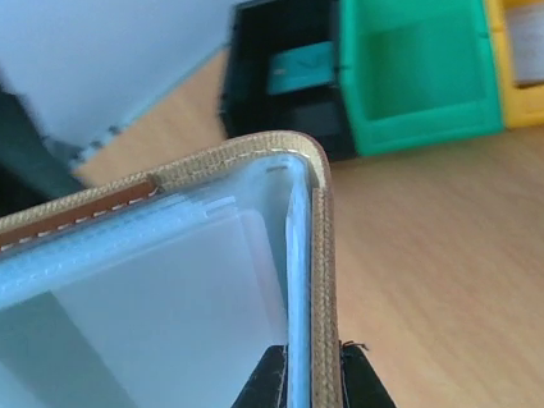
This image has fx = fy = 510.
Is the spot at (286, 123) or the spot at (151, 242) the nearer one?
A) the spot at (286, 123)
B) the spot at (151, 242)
B) the spot at (151, 242)
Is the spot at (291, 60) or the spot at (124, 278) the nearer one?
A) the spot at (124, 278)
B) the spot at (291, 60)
A) the spot at (124, 278)
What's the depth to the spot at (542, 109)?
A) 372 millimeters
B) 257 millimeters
A) 372 millimeters
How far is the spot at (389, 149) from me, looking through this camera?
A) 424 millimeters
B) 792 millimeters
A) 424 millimeters
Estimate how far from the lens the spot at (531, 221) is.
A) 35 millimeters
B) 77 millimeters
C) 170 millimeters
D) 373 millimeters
D) 373 millimeters
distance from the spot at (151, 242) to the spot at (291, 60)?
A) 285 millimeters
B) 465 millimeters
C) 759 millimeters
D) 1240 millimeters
B) 465 millimeters
